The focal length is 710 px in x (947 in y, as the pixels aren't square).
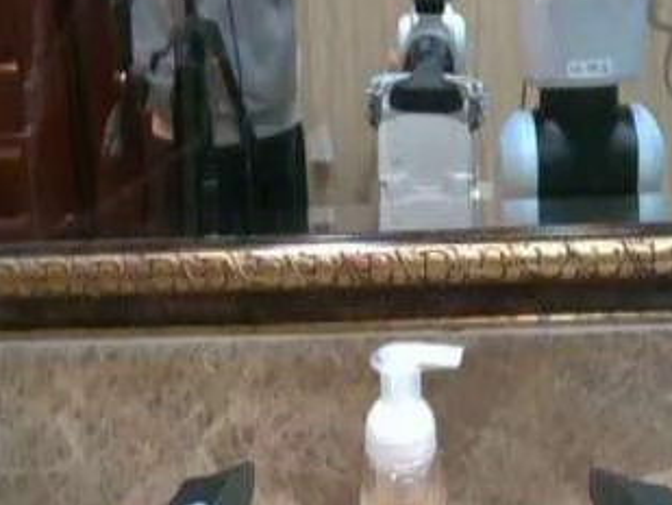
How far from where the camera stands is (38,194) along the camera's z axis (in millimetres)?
1798

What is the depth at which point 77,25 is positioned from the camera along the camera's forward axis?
5.647 ft

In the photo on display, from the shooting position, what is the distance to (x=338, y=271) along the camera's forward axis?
1.571 ft

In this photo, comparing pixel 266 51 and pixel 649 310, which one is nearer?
pixel 649 310

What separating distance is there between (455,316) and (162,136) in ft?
3.736

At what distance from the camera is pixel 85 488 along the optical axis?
542 millimetres

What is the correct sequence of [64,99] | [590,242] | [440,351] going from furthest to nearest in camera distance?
1. [64,99]
2. [590,242]
3. [440,351]

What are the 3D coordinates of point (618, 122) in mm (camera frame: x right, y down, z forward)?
(421, -145, 1007)

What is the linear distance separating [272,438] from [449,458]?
0.129 m

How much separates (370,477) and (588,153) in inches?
28.70

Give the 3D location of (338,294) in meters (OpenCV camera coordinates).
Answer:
(0.003, 0.022, 0.488)

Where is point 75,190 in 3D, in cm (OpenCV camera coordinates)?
(-64.3, -11.7, 178.8)

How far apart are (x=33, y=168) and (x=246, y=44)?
682 millimetres

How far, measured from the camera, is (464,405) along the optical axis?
49.2cm

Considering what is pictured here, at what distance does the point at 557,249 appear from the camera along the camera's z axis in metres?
0.457

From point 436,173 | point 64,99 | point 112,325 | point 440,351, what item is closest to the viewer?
point 440,351

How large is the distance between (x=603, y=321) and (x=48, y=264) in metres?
0.389

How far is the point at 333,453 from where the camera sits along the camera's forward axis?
511 millimetres

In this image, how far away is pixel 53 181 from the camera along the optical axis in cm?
178.9

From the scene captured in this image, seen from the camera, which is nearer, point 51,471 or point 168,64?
point 51,471

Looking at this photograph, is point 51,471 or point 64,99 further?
point 64,99

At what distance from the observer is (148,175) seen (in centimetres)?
153.7

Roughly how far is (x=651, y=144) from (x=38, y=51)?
4.643 feet
